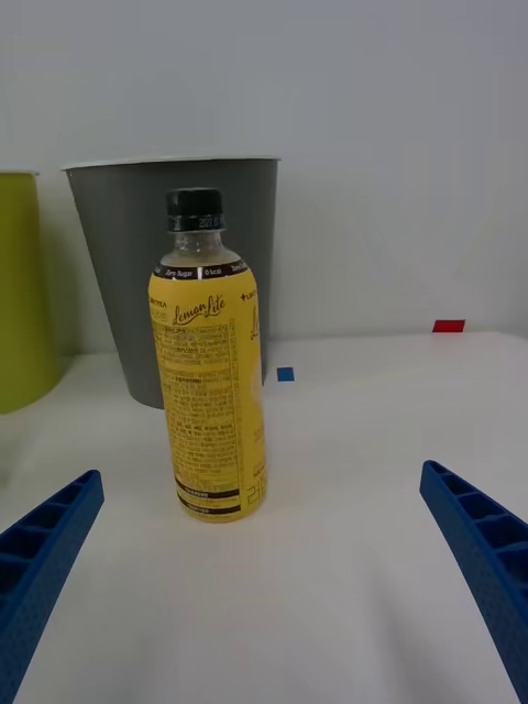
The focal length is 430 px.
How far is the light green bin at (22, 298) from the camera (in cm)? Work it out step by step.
Real size ≈ 23.0 cm
Edge pixels: (32, 173), (32, 403)
Apparent size = 403 - 173 = 230 px
Distance from the camera = focal length · real size / apparent size = 430 · 23.0 / 230 = 43.0 cm
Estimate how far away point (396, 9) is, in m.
0.44
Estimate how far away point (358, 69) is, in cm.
45.9
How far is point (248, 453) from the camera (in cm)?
26.9
